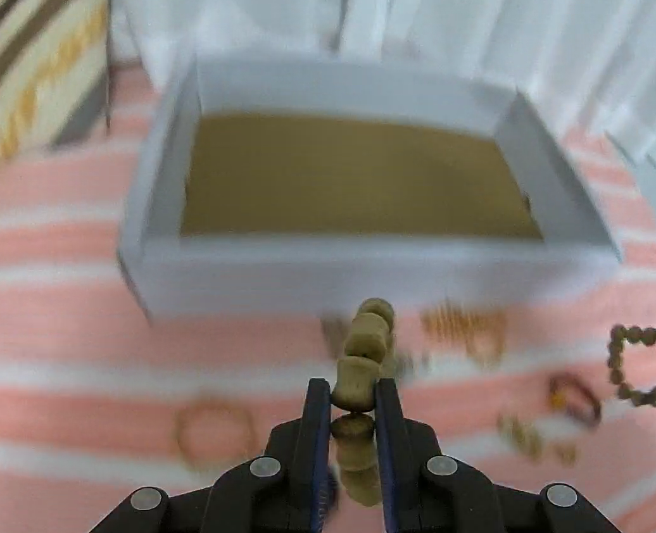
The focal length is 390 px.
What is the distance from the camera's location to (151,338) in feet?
1.044

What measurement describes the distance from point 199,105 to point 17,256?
0.973 ft

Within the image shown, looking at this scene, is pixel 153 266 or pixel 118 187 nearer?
pixel 153 266

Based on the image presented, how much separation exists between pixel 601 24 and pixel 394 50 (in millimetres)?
354

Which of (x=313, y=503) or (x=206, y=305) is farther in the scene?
(x=206, y=305)

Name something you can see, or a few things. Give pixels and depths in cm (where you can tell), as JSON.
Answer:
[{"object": "bracelet", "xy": [362, 379]}, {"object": "cushion", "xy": [11, 56]}, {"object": "box", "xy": [353, 278], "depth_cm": 30.5}, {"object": "cloth", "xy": [4, 316]}]

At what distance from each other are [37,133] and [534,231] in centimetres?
67.3

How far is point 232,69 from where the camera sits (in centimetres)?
43.3

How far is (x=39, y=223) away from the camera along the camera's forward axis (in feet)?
1.190

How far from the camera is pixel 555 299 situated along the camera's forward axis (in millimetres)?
398

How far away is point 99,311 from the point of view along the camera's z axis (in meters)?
0.323

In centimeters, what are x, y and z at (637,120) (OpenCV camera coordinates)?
(68.0, -34.3, 62.6)

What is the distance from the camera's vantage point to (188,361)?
0.313 metres

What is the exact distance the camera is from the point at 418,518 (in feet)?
0.199

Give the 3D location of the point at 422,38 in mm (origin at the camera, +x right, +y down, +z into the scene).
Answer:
(133, -336, 491)

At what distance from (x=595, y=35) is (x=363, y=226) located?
51.9 centimetres

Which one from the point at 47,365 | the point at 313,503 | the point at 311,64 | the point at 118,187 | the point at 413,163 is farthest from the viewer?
the point at 413,163

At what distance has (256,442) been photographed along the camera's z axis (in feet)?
0.937
